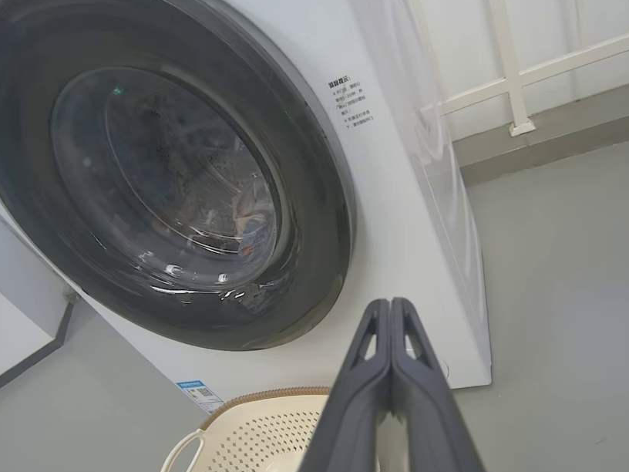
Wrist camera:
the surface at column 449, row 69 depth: 1.016 m
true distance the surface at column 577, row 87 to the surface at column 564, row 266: 0.676 m
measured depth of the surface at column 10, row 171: 0.499 m
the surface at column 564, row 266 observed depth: 0.639 m
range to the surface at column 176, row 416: 0.848 m
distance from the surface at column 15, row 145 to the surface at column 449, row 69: 0.963 m
